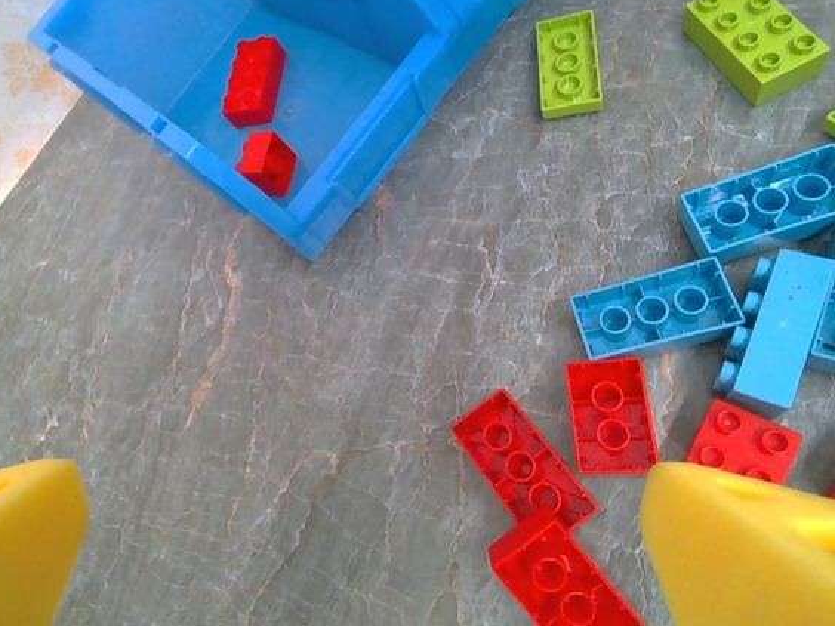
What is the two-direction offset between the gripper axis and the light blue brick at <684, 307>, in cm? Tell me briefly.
You'd move 14.4 cm right and 5.4 cm down.
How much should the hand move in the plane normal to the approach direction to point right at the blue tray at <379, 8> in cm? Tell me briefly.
Jog 0.9 cm right and 6.3 cm up.
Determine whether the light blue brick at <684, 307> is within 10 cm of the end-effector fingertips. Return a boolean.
False
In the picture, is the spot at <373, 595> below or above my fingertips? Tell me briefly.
The spot at <373, 595> appears below the fingertips in the picture.
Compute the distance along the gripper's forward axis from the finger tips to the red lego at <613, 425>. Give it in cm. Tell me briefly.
It's 12.8 cm.
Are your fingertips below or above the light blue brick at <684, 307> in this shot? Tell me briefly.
In the shot, the fingertips are below the light blue brick at <684, 307>.
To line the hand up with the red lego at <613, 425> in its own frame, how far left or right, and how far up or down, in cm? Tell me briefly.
Move 10.8 cm right and 9.5 cm down.
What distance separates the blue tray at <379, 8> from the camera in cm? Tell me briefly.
The blue tray at <379, 8> sits about 33.7 cm away.
